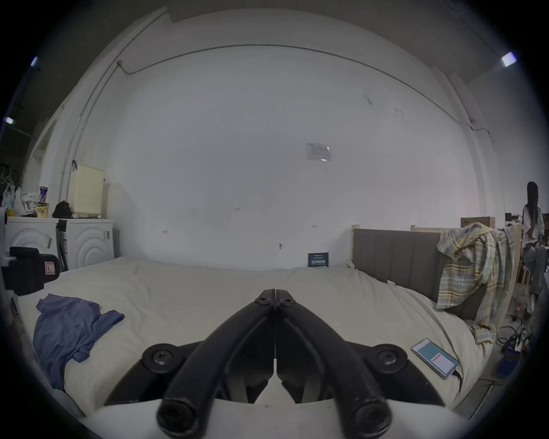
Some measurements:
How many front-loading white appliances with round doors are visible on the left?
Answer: Two
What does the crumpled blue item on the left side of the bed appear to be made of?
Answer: Fabric
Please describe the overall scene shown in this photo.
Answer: The photo shows a wide-angle view of a bed with a pale cover, standing before a large white wall, with a black gripper in the foreground. A crumpled blue cloth lies on the left of the bed, and a plaid cloth hangs over the headboard on the right. White appliances are visible on the left, and a person with long dark hair appears to be at the far right.
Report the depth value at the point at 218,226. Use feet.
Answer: about 4.0 feet
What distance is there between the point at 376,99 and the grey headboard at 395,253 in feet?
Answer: about 6.0 feet
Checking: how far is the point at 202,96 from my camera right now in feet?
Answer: about 4.0 feet
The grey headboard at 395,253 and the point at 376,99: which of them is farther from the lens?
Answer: the point at 376,99
